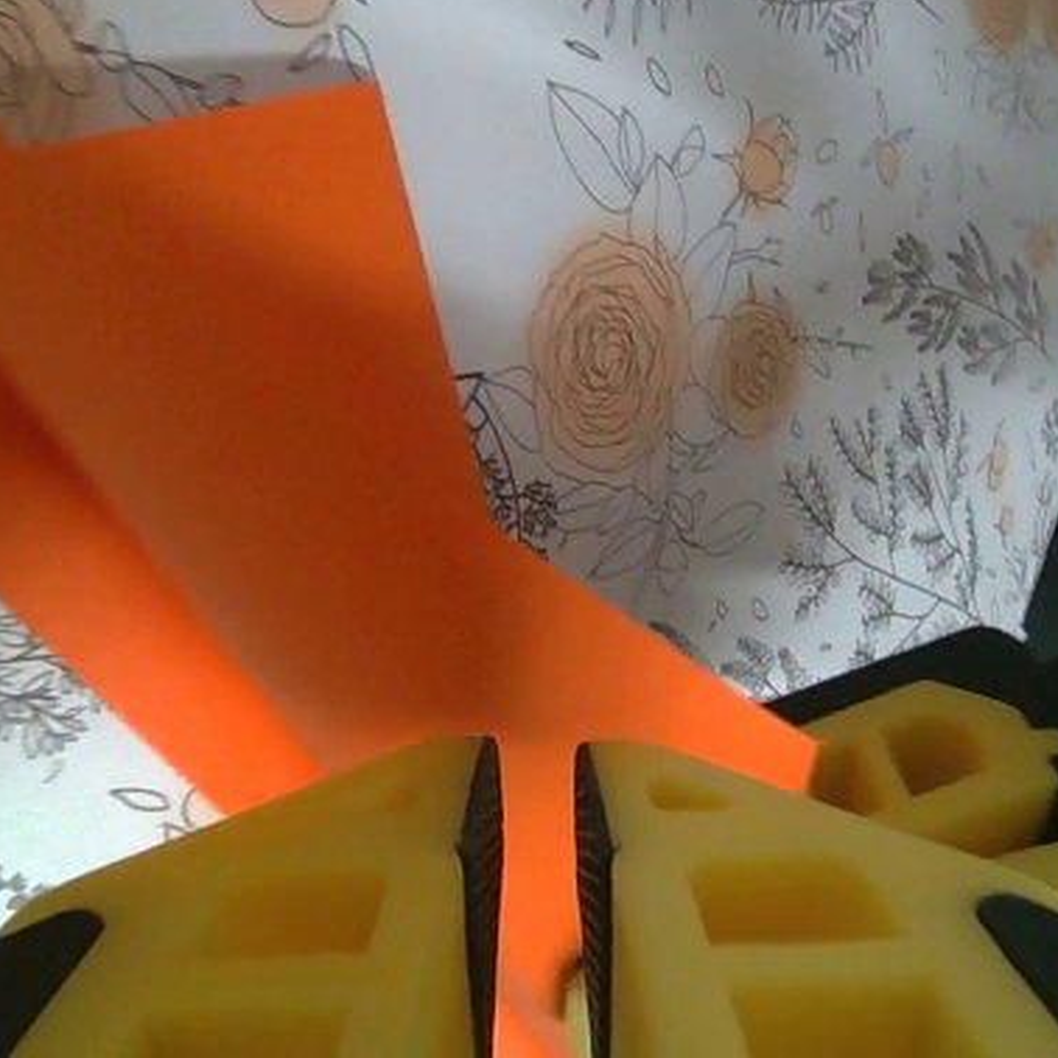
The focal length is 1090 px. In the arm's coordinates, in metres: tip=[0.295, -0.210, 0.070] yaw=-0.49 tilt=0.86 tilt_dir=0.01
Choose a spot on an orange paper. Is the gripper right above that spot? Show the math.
Orange paper: pixel (90, 407)
Spot straight below the gripper: (306, 690)
Gap right in the picture ≈ -0.018 m
Gap up in the picture ≈ 0.032 m
Picture right, in the arm's axes = (cos(yaw), sin(yaw)) = (cos(-0.49), sin(-0.49)) = (0.882, -0.471)
Picture up, in the arm's axes = (-sin(yaw), cos(yaw)) = (0.471, 0.882)
Move = gap right × picture right + gap up × picture up = -0.018 × (0.882, -0.471) + 0.032 × (0.471, 0.882) = (-0.001, 0.037) m
New position = tip + move = (0.295, -0.210) + (-0.001, 0.037) = (0.294, -0.173) m
Length of the move = √((-0.001)² + 0.037²) = 0.037 m
Lined up (within 0.02 m)? 0.037 ≥ 0.02, so no
